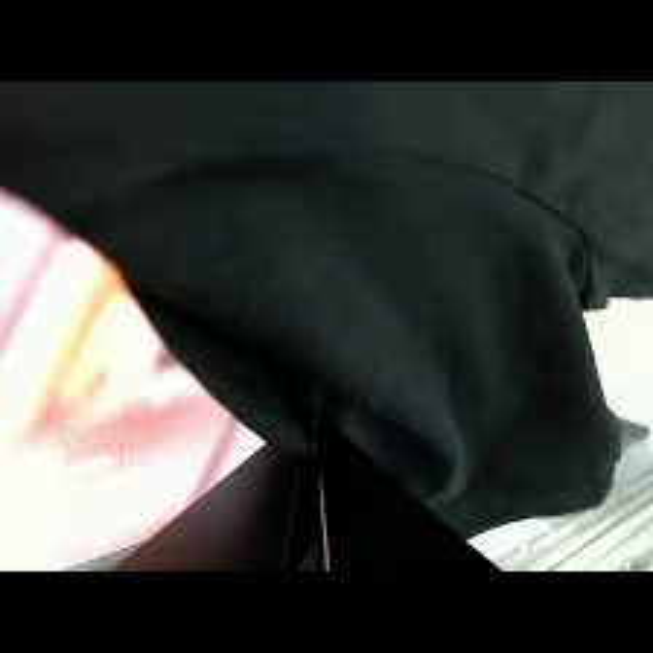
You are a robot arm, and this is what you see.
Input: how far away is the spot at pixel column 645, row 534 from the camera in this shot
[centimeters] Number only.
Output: 47.9
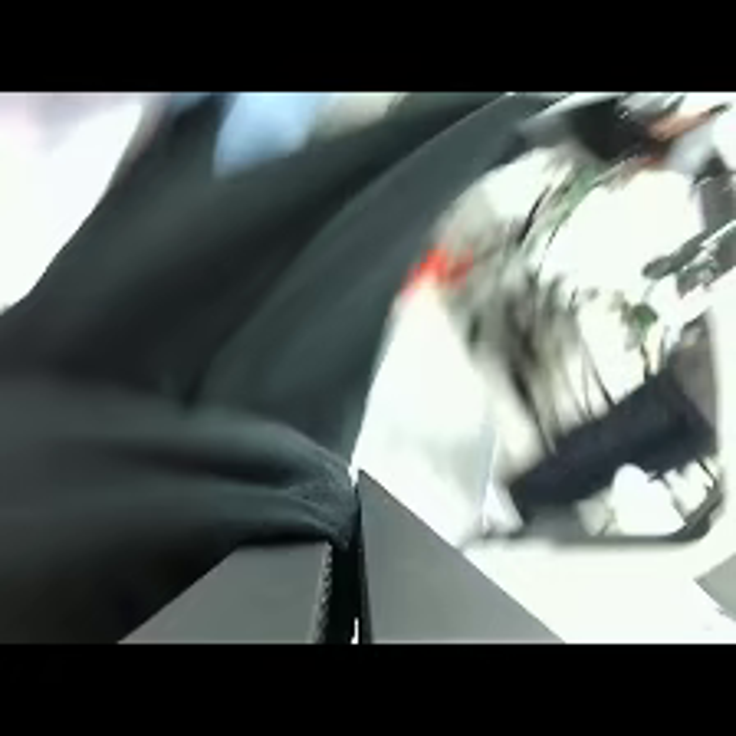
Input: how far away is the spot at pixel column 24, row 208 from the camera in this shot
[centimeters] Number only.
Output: 68.3
